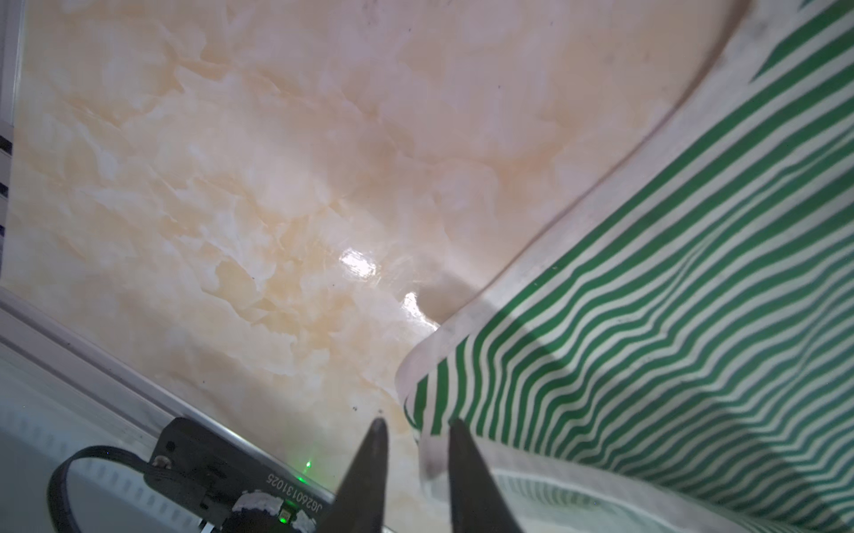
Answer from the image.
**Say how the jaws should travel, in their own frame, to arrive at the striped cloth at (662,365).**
It's 12 centimeters right, 2 centimeters down and 5 centimeters forward.

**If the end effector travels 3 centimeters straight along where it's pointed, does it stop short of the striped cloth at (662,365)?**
Yes.

